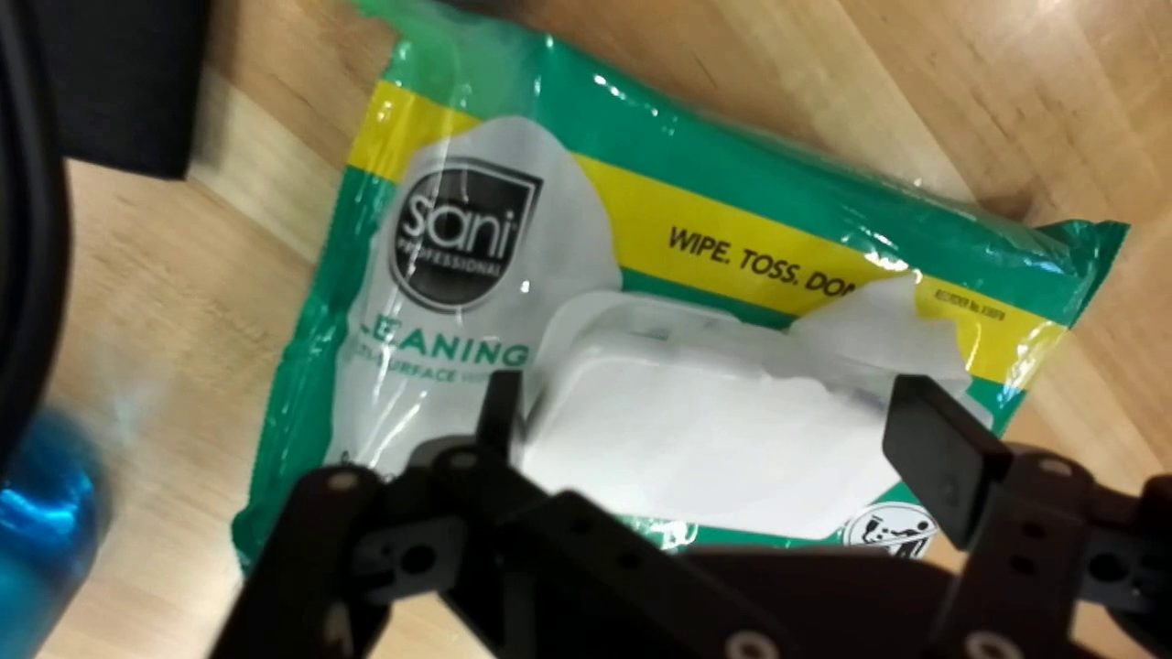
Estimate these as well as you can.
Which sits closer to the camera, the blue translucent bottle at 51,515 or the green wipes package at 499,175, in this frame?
The green wipes package.
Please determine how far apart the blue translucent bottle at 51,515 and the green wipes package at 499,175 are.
Roughly 17.1 centimeters.
